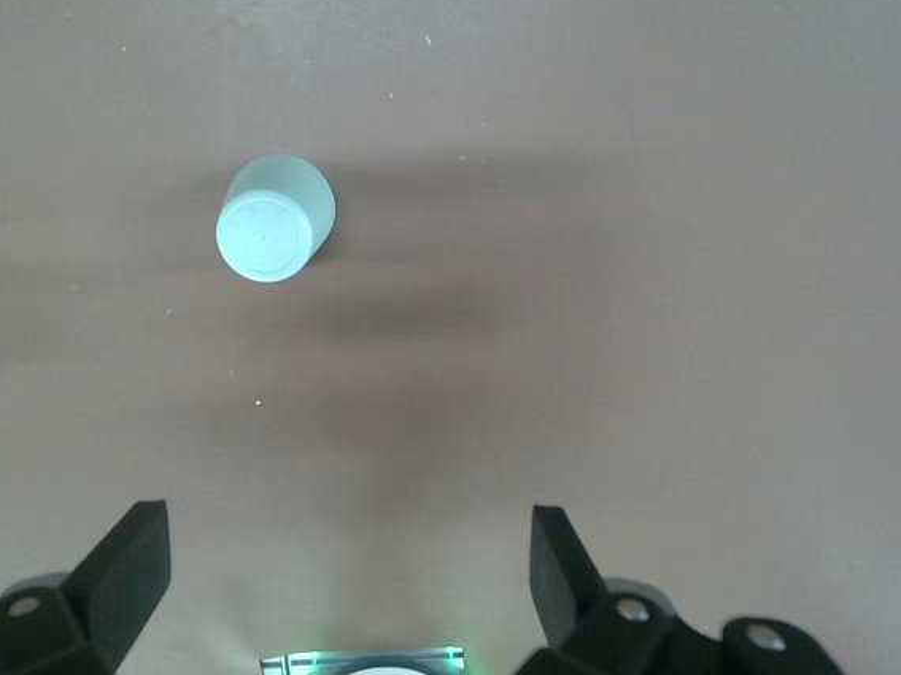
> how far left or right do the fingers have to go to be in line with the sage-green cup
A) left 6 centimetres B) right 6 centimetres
A) left 6 centimetres
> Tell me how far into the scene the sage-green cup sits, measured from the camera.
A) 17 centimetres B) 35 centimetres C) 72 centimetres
B) 35 centimetres
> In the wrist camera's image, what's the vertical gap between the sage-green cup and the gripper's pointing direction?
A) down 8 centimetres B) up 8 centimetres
B) up 8 centimetres
